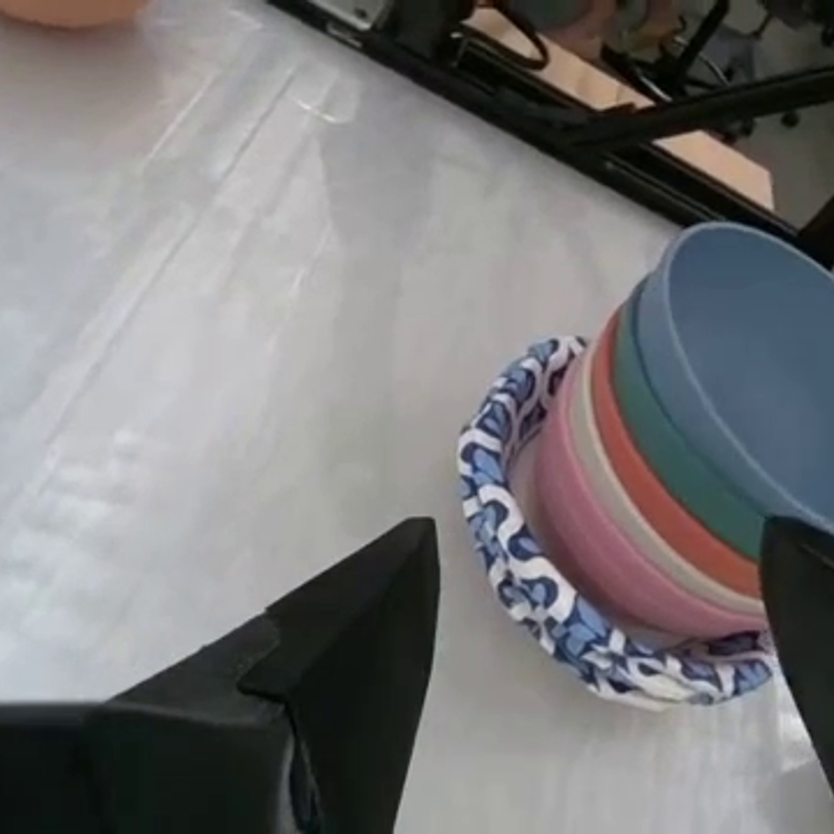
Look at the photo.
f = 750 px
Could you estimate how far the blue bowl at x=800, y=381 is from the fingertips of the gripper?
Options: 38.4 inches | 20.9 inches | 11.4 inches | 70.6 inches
11.4 inches

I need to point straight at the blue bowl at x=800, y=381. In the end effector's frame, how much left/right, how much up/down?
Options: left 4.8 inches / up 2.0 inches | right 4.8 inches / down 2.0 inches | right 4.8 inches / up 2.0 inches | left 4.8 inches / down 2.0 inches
right 4.8 inches / down 2.0 inches

